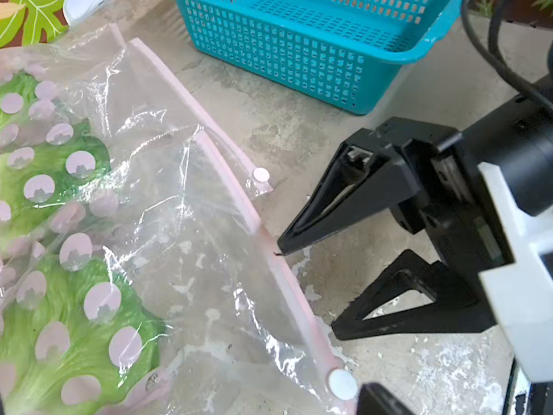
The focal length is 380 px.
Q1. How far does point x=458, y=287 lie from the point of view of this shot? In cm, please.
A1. 25.6 centimeters, roughly.

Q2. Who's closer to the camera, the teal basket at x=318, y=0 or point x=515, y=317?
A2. I'd say point x=515, y=317.

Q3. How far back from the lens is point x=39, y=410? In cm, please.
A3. 22.0 centimeters.

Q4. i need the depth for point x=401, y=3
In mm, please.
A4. About 605 millimeters from the camera.

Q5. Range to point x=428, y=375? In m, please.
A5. Close to 0.349 meters.

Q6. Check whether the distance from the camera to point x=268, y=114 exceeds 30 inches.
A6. No.

